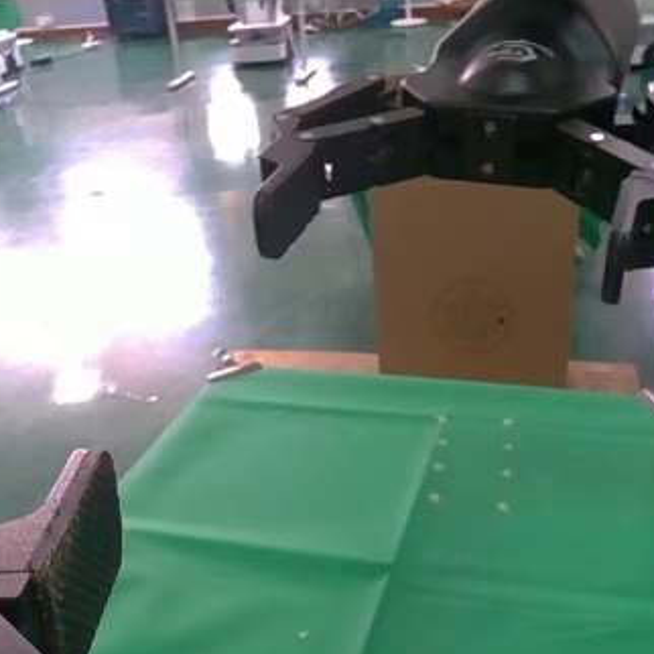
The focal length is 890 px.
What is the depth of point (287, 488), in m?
0.936
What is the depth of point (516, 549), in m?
0.859
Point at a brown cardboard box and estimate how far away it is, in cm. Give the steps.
Position in the image: (470, 240)
Endpoints: (375, 274), (573, 288)
Span in the image = √((573 - 375)² + (288 - 274)²) = 198 px
Real span ≈ 39.6 cm
Distance from the camera = focal length × real span / span in the image = 890 × 39.6 / 198 = 178.0 cm
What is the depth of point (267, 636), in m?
0.764
